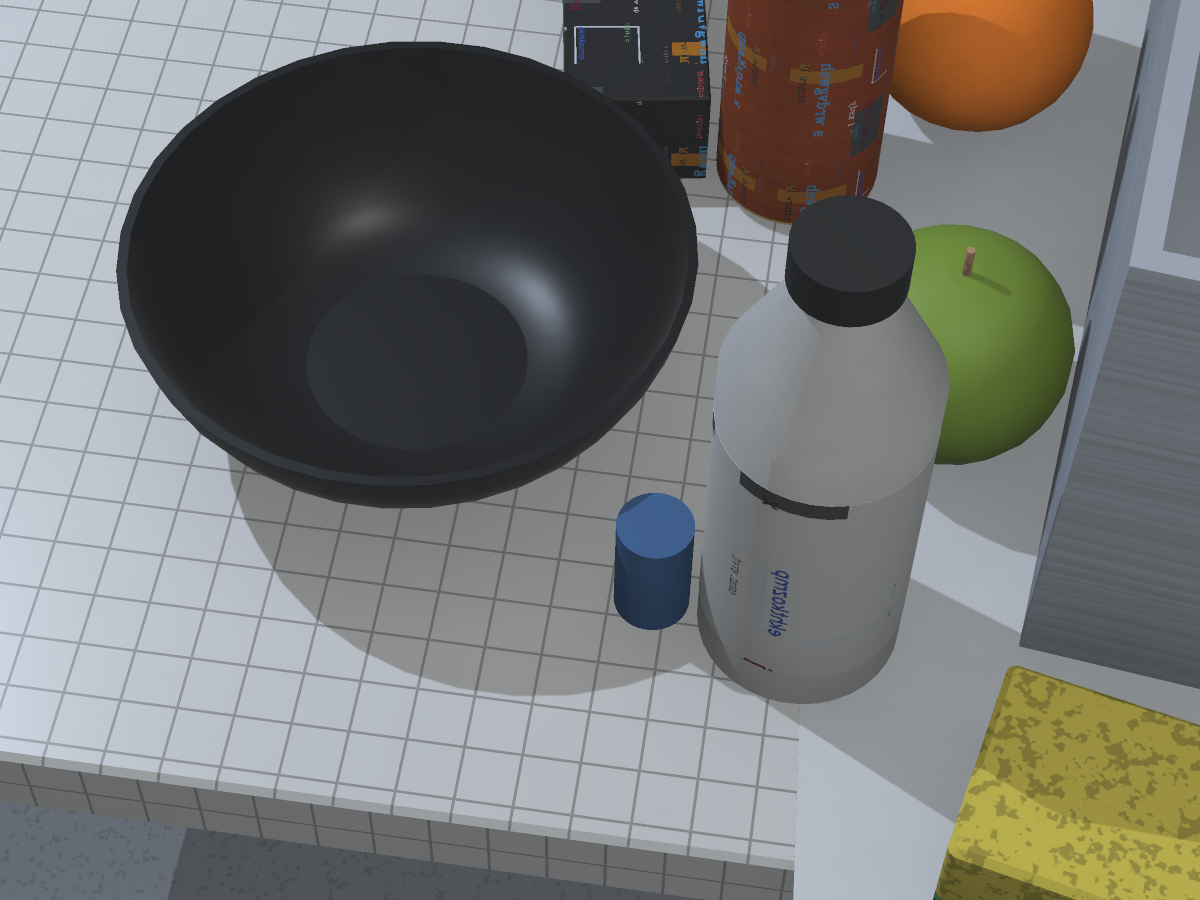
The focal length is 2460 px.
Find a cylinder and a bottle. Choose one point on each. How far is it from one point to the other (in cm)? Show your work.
Cylinder: at (653, 560), depth ≈ 68.0 cm
Bottle: at (820, 460), depth ≈ 60.1 cm
Gap in the image plane ≈ 4.8 cm
Depth gap = 68.0 - 60.1 = 7.9 cm
Distance = sqrt(gap in the image plane^2 + depth gap^2) = sqrt(4.8^2 + 7.9^2) = 9.2 cm
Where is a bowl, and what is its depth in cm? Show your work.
Pixel: (408, 271)
Edges: (117, 281), (697, 268)
Span in pixels = sqrt((697 - 117)^2 + (281 - 268)^2) = 580 px
Actual span ≈ 16.8 cm
Depth = focal length * actual span / span in pixels = 2460 * 16.8 / 580 = 71.3 cm
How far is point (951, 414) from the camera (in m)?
0.701
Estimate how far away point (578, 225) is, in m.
0.771
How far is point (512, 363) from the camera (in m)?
0.761
